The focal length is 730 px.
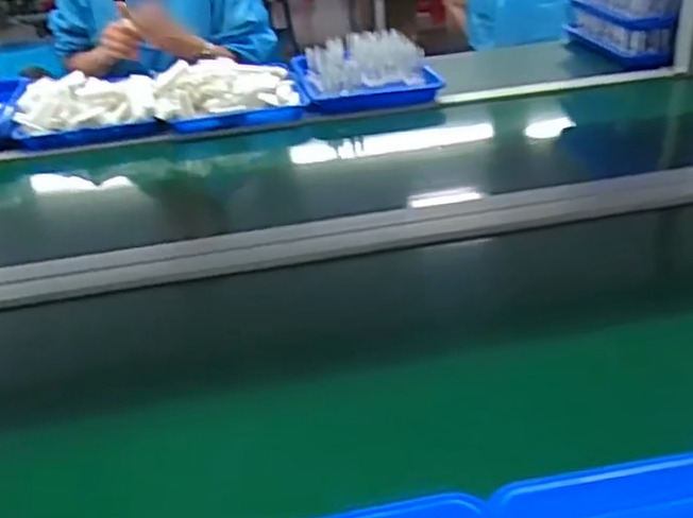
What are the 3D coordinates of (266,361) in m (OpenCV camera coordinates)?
(-0.224, 0.286, 2.023)

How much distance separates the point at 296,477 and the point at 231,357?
371mm

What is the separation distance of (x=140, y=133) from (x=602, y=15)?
1009mm

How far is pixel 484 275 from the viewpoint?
2.072 metres

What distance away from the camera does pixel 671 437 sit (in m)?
1.463

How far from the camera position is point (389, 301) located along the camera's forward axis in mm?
2082

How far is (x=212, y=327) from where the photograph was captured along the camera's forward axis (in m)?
1.938

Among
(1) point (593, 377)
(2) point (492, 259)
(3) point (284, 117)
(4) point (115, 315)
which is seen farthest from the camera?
(2) point (492, 259)

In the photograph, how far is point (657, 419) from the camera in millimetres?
1492

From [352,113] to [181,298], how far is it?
0.778 metres

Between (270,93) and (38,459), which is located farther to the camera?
(38,459)

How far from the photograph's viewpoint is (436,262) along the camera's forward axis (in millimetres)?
2046

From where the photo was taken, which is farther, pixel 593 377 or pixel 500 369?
pixel 500 369

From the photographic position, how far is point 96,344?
6.184ft

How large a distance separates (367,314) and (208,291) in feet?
1.483

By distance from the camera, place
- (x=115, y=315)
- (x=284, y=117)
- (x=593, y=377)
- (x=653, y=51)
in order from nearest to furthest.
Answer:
(x=284, y=117)
(x=653, y=51)
(x=593, y=377)
(x=115, y=315)

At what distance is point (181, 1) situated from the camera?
1555mm

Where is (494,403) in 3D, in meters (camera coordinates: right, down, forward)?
(0.366, 0.358, 1.788)

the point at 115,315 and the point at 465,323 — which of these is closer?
the point at 115,315

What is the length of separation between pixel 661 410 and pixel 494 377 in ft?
1.502

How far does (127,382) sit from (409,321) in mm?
792

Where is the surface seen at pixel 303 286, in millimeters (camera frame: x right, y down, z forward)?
(-118, 74, 1989)

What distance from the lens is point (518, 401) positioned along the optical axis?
5.710 feet
